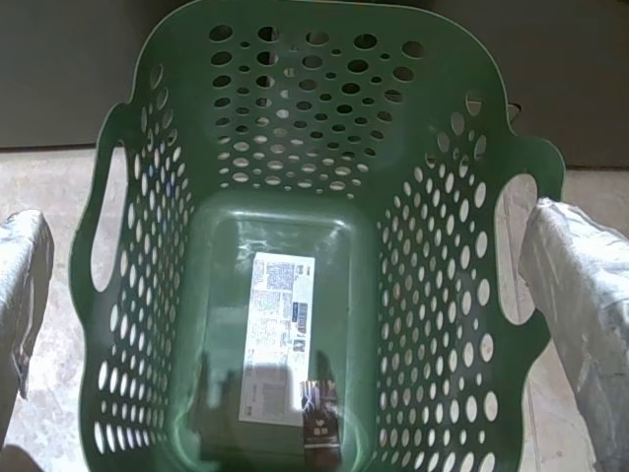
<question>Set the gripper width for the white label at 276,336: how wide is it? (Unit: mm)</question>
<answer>roughly 72 millimetres</answer>
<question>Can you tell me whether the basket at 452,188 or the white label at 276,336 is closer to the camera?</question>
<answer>the basket</answer>
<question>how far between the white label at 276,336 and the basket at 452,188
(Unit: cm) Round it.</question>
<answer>roughly 28 centimetres</answer>
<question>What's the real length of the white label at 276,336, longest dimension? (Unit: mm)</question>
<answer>roughly 191 millimetres</answer>
